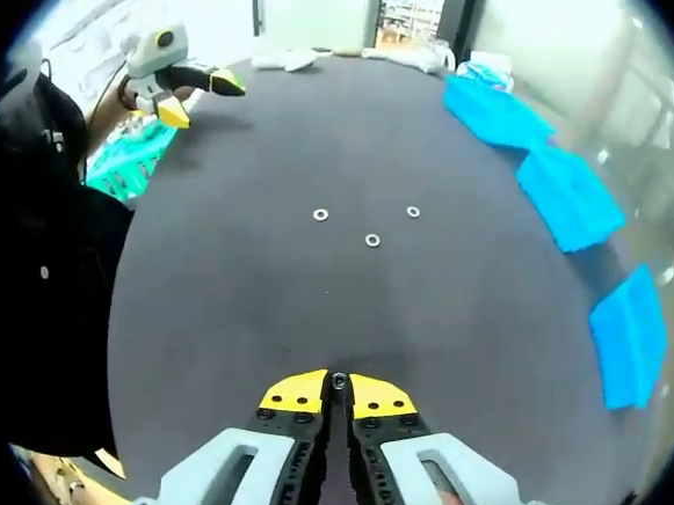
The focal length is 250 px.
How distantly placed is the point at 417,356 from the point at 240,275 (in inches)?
4.59

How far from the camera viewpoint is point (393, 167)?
207 mm

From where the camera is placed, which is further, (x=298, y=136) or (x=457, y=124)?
(x=457, y=124)

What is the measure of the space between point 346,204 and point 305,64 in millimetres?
355

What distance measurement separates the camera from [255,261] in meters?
0.152

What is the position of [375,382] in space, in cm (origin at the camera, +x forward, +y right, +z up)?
(9.0, 1.6, -5.4)

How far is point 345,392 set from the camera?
0.112 meters

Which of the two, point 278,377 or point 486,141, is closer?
point 278,377

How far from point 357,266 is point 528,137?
1.112ft

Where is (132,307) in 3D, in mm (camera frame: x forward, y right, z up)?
(127, -146, -38)

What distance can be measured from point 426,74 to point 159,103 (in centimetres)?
50.5

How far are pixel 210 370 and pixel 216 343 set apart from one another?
1.6 centimetres

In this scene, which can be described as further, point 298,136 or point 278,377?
point 298,136

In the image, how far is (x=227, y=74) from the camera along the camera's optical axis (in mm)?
204

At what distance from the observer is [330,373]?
0.369 feet

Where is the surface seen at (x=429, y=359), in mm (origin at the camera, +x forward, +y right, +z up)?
(123, 53, -61)

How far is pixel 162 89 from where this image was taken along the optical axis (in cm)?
17.2

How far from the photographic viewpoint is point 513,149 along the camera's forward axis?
0.262 m

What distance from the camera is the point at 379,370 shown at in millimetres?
120

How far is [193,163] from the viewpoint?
0.671 ft

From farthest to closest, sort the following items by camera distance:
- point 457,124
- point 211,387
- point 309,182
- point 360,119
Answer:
1. point 457,124
2. point 360,119
3. point 309,182
4. point 211,387

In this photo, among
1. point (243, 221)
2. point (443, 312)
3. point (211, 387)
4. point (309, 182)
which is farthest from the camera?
point (309, 182)

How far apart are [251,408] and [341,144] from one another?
226 millimetres
